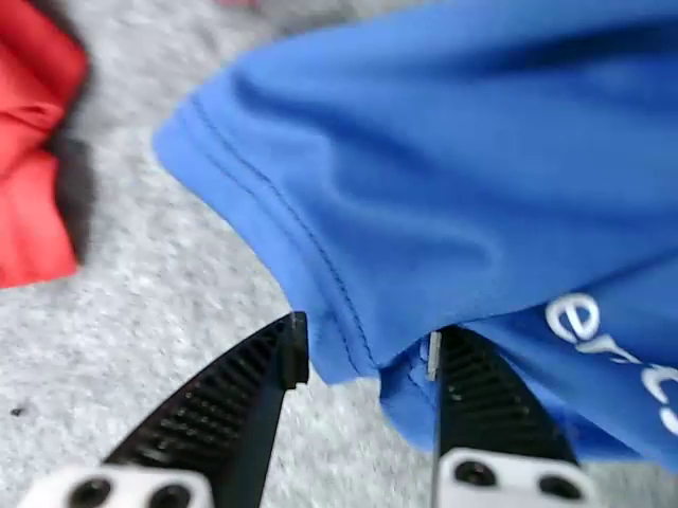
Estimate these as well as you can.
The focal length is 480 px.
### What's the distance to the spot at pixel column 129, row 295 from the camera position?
The camera is 0.160 m from the spot at pixel column 129, row 295.

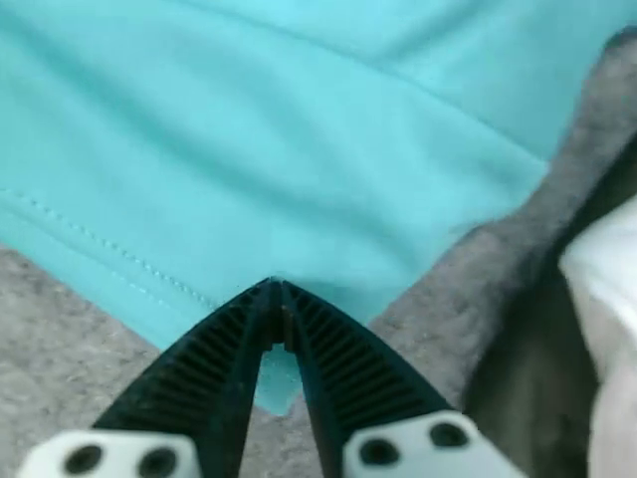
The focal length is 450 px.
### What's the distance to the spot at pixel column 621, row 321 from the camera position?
The camera is 0.095 m from the spot at pixel column 621, row 321.

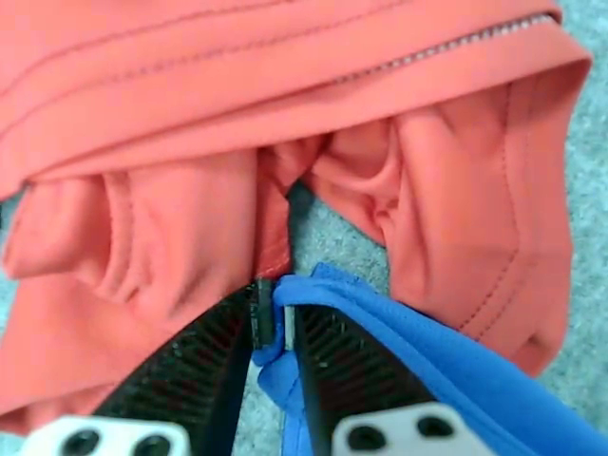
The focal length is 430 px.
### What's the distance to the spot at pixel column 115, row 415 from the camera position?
The camera is 0.079 m from the spot at pixel column 115, row 415.

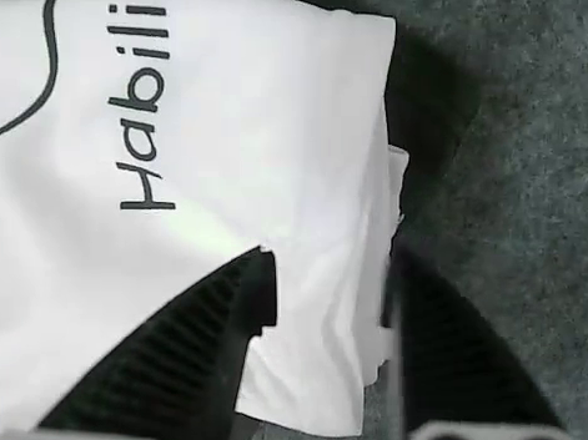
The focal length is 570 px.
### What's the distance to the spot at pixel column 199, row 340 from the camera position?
The camera is 0.104 m from the spot at pixel column 199, row 340.

